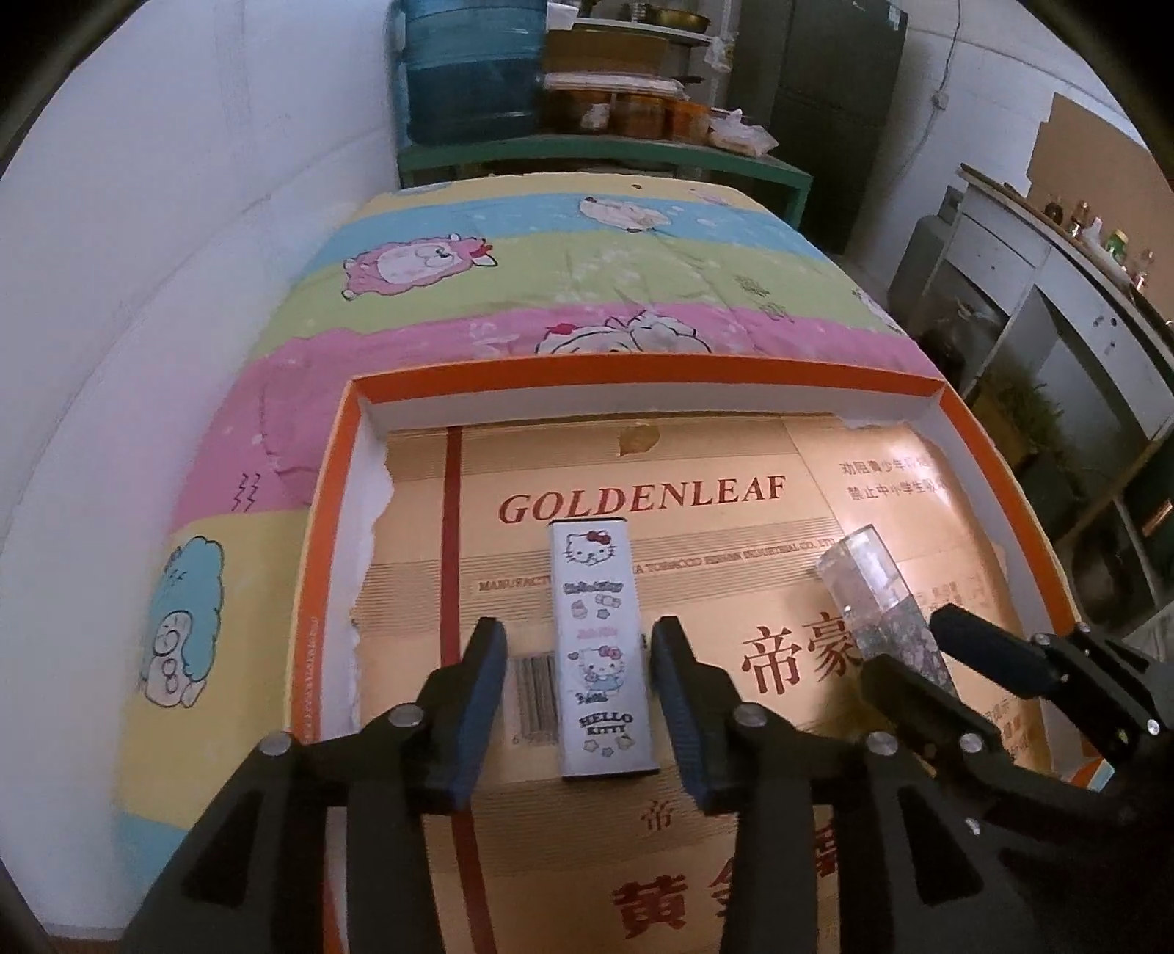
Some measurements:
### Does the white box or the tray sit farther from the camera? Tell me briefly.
the tray

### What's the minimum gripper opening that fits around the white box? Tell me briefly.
It measures about 0.023m.

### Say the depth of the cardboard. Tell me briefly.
Looks like 0.177m.

